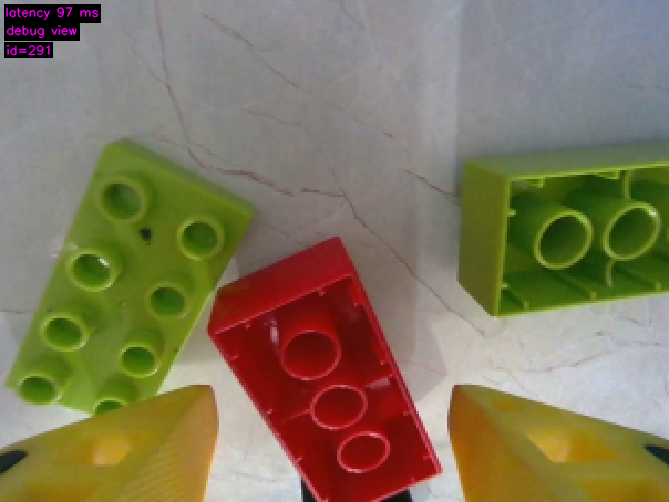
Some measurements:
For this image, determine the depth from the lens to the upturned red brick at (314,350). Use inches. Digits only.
3.5
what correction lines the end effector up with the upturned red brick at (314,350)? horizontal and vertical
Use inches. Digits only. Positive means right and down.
-0.2, -0.5
